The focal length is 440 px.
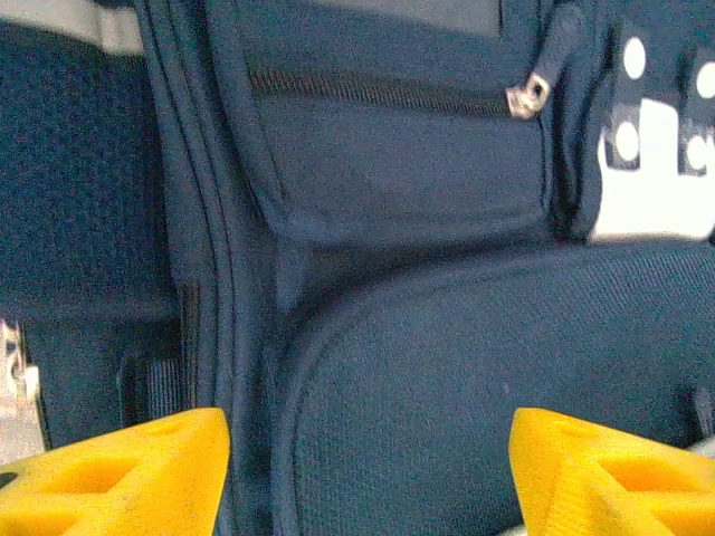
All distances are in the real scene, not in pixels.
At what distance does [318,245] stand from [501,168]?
0.251ft

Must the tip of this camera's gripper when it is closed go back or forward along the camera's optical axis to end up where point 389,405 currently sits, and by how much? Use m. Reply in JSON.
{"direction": "forward", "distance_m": 0.041}

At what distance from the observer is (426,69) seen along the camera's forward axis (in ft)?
0.463

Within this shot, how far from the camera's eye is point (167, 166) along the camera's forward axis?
0.363 ft

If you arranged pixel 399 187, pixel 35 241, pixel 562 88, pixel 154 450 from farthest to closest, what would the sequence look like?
pixel 562 88 > pixel 399 187 > pixel 35 241 > pixel 154 450

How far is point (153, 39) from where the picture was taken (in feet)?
0.352

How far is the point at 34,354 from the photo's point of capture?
0.365ft

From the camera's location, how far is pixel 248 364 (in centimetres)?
12.3

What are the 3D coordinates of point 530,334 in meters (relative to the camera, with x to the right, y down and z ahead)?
(0.062, 0.025, 0.163)

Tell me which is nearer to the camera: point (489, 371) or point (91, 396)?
point (91, 396)

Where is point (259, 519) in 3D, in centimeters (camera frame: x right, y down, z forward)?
(-3.0, 7.2, 12.5)

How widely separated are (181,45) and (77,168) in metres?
0.040

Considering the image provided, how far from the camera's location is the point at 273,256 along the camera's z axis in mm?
122

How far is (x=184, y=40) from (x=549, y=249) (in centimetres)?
13.6

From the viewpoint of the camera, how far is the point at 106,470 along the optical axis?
0.071m

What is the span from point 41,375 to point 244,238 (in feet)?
0.206

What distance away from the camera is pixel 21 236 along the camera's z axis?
0.336 ft

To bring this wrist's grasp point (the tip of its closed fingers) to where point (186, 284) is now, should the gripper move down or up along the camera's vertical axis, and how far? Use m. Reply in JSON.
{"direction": "up", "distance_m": 0.031}

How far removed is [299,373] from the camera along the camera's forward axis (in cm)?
11.9

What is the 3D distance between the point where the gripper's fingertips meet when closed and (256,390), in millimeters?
45

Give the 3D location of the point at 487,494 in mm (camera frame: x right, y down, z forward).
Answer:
(44, 80, 154)

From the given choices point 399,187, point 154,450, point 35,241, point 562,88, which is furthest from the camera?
point 562,88

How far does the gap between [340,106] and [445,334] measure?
79 millimetres

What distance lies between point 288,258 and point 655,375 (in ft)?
0.578

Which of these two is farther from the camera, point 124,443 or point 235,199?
point 235,199

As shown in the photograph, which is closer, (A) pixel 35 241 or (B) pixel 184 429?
(B) pixel 184 429

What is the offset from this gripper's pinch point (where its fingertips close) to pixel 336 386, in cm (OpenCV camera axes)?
(-0.9, -0.1, 3.2)
